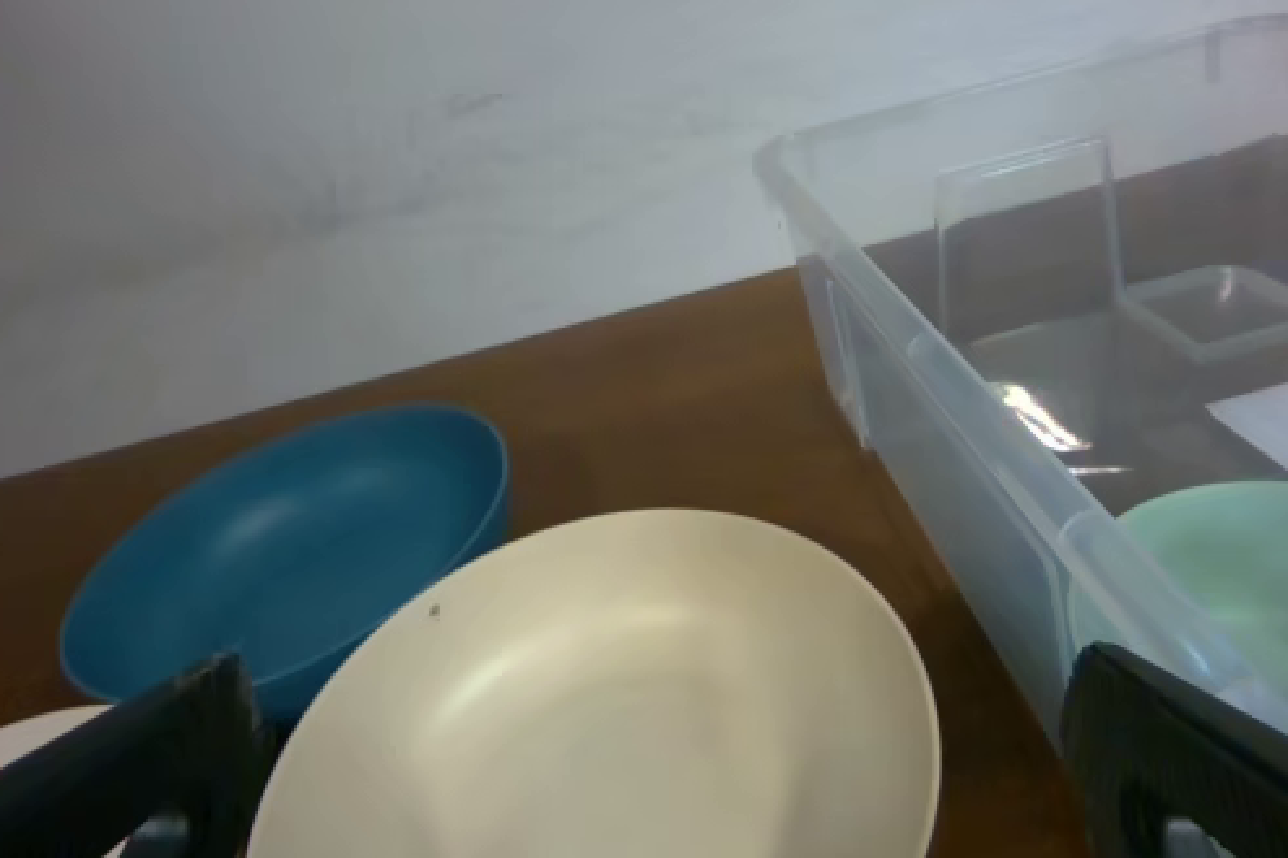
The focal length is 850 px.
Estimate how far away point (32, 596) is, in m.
0.473
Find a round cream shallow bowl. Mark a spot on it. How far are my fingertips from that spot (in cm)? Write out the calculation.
Where the fingertips would meet: pixel (664, 696), depth ≈ 9.5 cm
Round cream shallow bowl: pixel (644, 695), depth ≈ 31.3 cm
Ahead = object depth - fingertip depth = 31.3 - 9.5 = 21.8 cm
Right of the fingertips ≈ -1.0 cm
Down from the fingertips ≈ 7.7 cm
Distance = √(ahead² + right² + down²) = √(21.8² + (-1.0)² + 7.7²) = 23.1 cm
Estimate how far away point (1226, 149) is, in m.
0.441
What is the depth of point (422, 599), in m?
0.314
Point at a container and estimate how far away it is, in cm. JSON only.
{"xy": [1151, 248], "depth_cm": 46.6}
